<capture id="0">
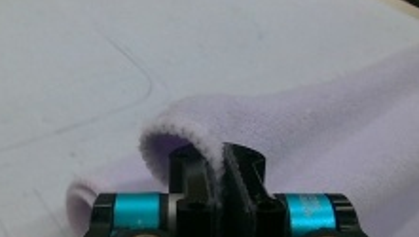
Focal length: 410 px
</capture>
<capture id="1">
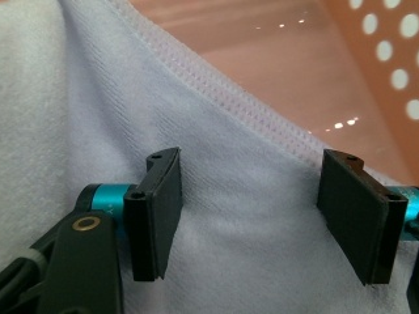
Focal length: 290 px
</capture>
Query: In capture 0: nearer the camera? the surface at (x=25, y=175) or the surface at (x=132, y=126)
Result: the surface at (x=25, y=175)
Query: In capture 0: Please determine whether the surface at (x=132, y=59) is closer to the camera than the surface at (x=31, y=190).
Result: no
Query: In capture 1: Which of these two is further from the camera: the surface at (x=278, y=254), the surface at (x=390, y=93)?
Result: the surface at (x=390, y=93)
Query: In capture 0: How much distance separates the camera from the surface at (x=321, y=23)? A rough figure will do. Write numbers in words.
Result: forty centimetres
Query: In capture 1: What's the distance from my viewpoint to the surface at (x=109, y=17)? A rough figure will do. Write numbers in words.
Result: thirteen centimetres
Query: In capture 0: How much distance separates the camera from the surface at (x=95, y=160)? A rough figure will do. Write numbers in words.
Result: twenty centimetres
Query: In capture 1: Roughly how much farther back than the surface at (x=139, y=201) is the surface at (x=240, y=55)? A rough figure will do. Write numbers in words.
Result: eight centimetres
